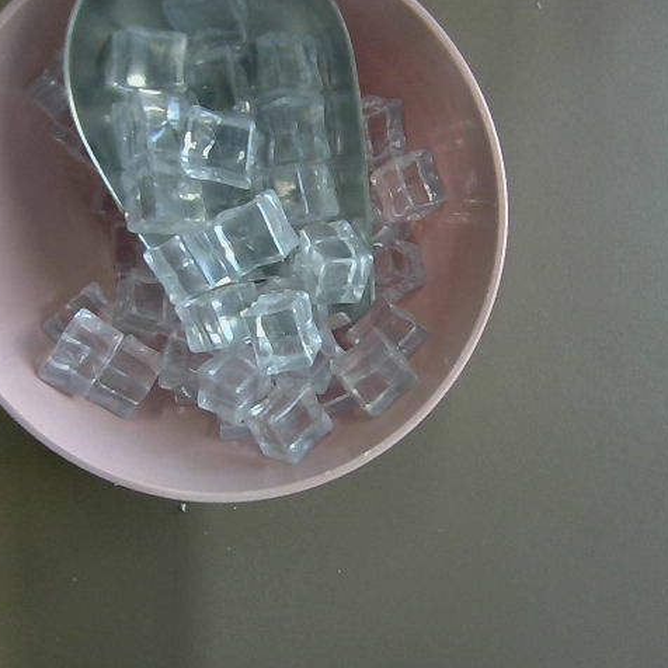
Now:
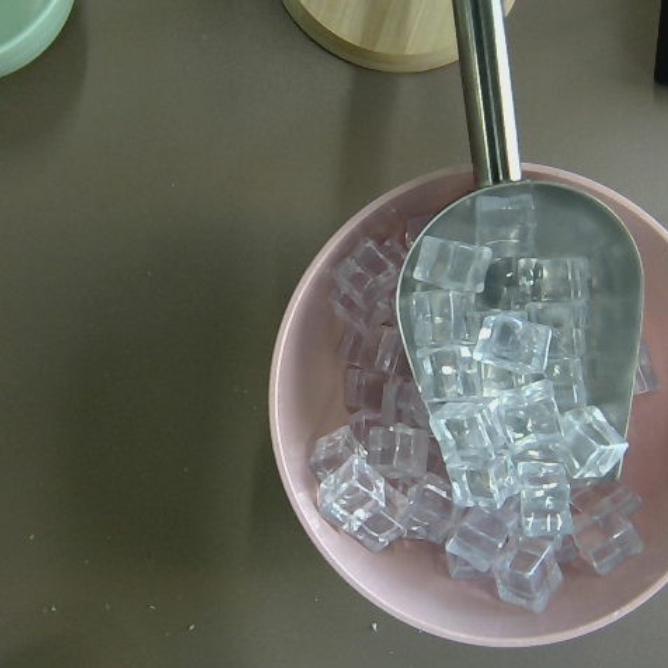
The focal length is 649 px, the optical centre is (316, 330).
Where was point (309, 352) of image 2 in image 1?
[30, 199]
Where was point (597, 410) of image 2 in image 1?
[347, 225]
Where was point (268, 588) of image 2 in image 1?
[61, 476]
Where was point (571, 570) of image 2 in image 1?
[350, 418]
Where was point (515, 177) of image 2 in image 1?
out of view
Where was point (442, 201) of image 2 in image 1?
out of view
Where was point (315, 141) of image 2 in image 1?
out of view
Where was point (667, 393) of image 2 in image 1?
[453, 205]
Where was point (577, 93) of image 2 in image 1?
out of view
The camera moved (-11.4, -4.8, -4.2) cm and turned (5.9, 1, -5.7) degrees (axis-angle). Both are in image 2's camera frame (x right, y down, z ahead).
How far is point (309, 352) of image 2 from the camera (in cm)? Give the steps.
Same point in image 1: (30, 199)
Lens distortion: small
Corrected for the turn = (30, 199) rotated by (-5.9, -1, 5.7) degrees = (33, 239)
Shift in x = 33 − 309 = -276 px
Pixels from centre = 33 − 316 = -283 px
Depth = (focal length × move right − pixels from centre × move ahead) ÷ shift = (649 × (-11.4) − (-283) × (-4.2)) ÷ (-276) = (-7398.6 − 1188.6) ÷ (-276) = -8587.2 ÷ (-276) = 31.1 cm
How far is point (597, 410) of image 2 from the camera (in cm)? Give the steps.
Same point in image 1: (347, 225)
Lens distortion: small
Corrected for the turn = (347, 225) rotated by (-5.9, -1, 5.7) degrees = (342, 296)
Shift in x = 342 − 597 = -255 px
Pixels from centre = 342 − 316 = 26 px
Depth = (focal length × move right − pixels from centre × move ahead) ÷ shift = (649 × (-11.4) − 26 × (-4.2)) ÷ (-255) = (-7398.6 − (-109.2)) ÷ (-255) = -7289.4 ÷ (-255) = 28.6 cm
